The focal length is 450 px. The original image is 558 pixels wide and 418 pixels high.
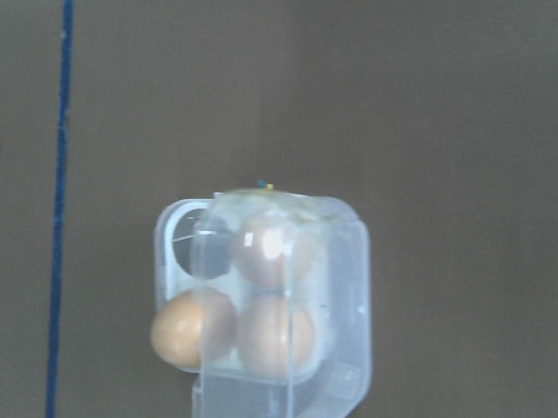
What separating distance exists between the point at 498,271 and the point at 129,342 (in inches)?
10.02

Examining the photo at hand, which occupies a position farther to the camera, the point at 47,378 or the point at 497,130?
the point at 47,378

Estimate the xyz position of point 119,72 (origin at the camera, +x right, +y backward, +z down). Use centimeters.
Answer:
(-11.7, -33.5, -10.0)

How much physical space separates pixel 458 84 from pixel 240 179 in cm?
14.4

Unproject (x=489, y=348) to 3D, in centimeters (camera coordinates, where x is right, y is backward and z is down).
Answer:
(11.5, -24.5, 7.6)

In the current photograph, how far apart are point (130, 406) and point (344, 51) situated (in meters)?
0.290

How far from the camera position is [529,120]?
0.237 metres

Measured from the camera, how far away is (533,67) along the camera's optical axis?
23.6cm

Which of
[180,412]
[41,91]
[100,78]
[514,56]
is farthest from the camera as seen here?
[41,91]

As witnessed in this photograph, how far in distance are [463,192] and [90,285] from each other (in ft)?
0.899

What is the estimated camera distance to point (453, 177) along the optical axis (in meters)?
0.251

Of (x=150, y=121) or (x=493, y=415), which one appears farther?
(x=150, y=121)

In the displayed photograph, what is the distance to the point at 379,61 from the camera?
0.872 feet

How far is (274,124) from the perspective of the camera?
0.953 ft

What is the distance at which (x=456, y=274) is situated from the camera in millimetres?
251

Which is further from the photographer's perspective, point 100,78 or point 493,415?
point 100,78

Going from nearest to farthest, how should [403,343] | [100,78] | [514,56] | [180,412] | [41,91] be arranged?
[514,56]
[403,343]
[180,412]
[100,78]
[41,91]

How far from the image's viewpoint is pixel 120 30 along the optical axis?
0.334 m

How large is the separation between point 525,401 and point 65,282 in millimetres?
324

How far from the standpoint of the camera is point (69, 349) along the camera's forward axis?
35.6cm

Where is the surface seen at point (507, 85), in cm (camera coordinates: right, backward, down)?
(12.3, -24.1, -6.6)

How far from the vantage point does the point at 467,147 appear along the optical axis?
24.8 cm

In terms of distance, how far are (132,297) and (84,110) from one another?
0.146 metres
